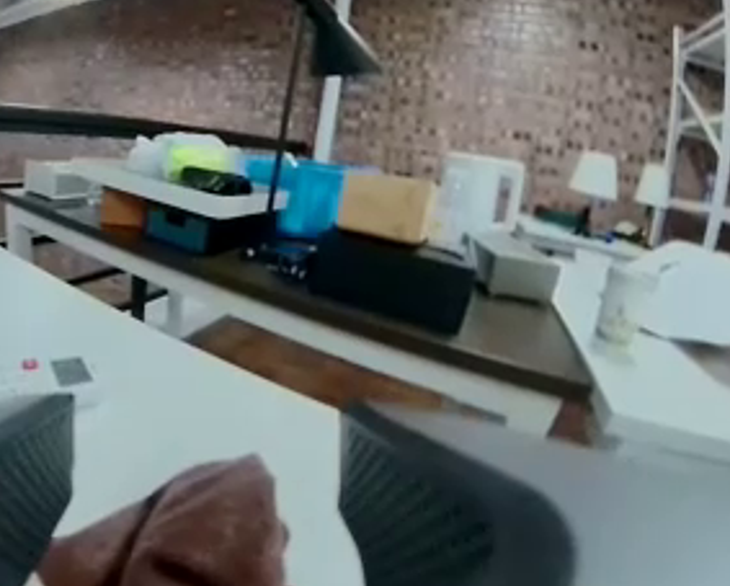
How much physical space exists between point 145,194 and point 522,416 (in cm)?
61.9

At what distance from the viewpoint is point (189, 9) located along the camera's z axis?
257.2 cm

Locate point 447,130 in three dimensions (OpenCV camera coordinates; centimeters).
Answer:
(57.1, -99.8, 248.1)

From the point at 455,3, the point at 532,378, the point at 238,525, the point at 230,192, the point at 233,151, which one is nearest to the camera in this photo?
the point at 238,525

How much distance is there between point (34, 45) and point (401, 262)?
567.9 centimetres

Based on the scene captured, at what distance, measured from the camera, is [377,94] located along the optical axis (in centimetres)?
249.9

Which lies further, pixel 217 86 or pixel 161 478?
pixel 217 86

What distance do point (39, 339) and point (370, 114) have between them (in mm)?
2630

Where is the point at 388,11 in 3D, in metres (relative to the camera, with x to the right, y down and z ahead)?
(0.295, -1.836, 2.321)

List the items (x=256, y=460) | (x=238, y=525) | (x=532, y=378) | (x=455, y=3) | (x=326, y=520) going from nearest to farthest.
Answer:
(x=238, y=525)
(x=256, y=460)
(x=326, y=520)
(x=532, y=378)
(x=455, y=3)

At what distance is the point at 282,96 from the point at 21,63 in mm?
4149

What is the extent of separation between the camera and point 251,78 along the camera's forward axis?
104.41 inches

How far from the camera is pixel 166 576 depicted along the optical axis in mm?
100

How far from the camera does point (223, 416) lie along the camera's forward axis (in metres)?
0.253

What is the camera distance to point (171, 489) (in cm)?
14.6

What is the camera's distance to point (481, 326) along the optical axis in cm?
56.0

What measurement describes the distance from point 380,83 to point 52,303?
262.4cm

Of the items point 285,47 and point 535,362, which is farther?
point 285,47

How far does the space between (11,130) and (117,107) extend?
3084 millimetres

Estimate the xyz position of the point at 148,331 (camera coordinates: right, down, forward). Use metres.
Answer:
(-0.188, 0.041, 0.314)

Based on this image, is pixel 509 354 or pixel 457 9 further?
pixel 457 9

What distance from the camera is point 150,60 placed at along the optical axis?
278.7 centimetres

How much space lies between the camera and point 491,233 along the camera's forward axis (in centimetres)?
92.8
